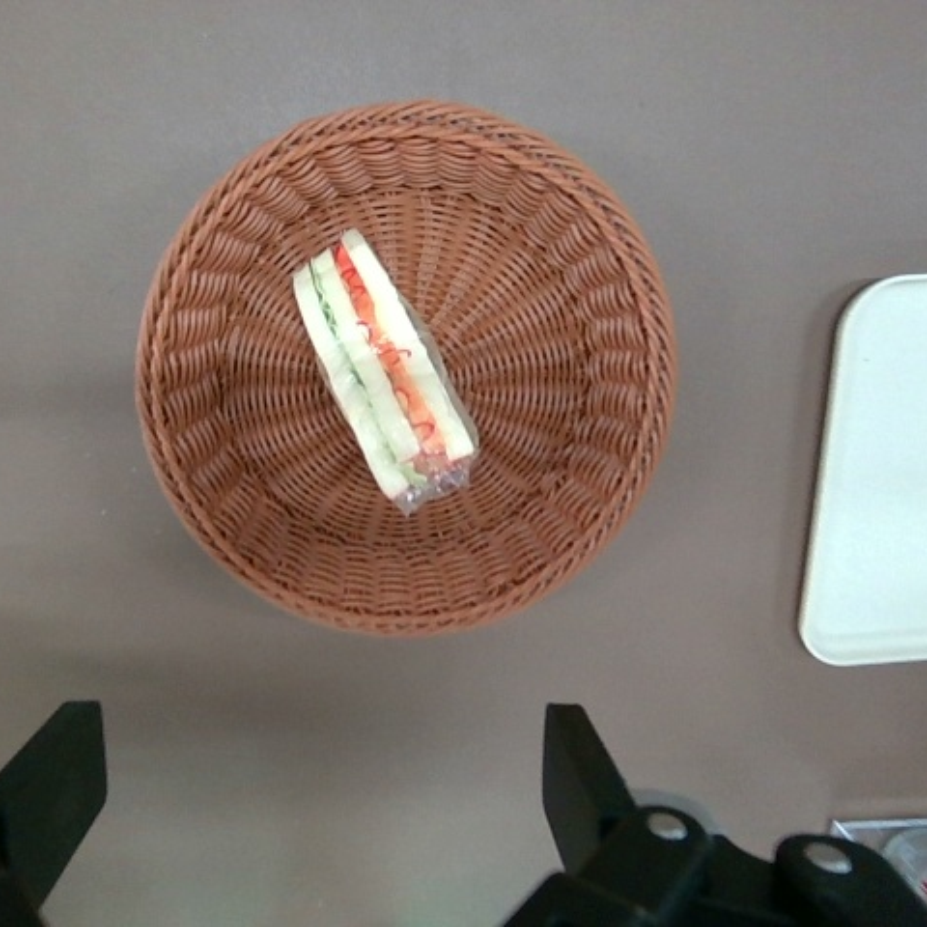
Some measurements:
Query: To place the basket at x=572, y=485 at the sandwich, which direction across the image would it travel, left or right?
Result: left
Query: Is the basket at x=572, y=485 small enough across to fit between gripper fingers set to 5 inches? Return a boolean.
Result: False
